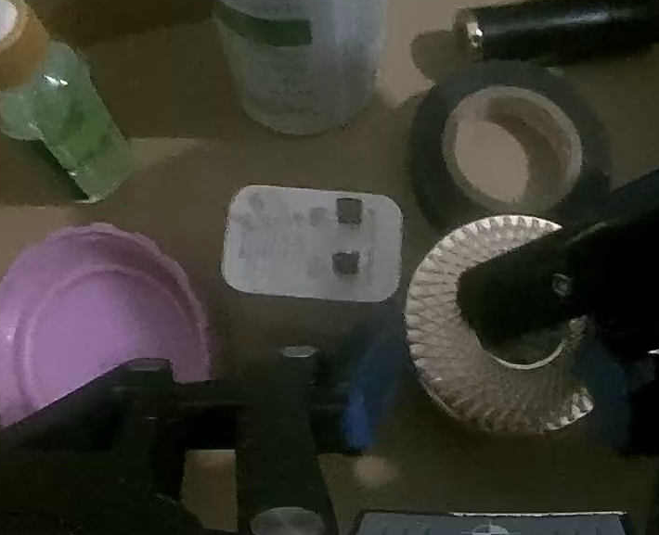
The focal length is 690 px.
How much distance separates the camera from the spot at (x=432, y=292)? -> 16.2 cm
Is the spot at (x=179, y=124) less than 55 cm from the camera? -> yep
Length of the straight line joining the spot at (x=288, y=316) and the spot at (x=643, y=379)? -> 11.7 cm
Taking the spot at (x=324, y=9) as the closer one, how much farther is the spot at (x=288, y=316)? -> 3.7 cm
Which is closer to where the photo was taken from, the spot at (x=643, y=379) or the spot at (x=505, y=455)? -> the spot at (x=643, y=379)
